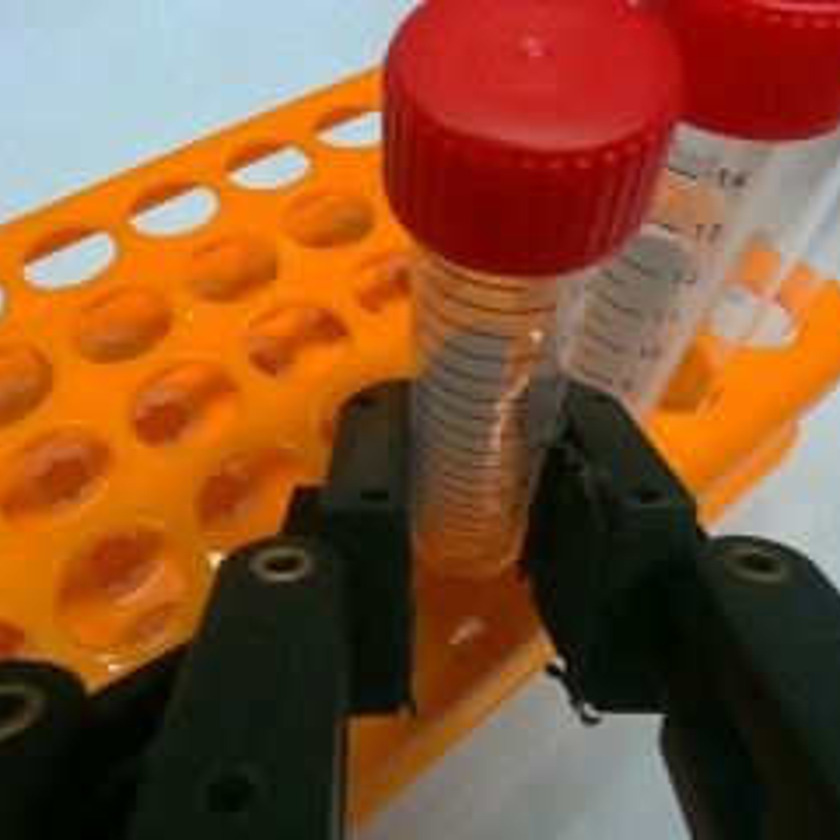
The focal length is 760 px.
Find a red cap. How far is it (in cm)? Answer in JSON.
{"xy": [530, 85], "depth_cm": 4.4}
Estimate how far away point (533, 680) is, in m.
0.147
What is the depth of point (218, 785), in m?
0.048
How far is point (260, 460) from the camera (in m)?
0.120
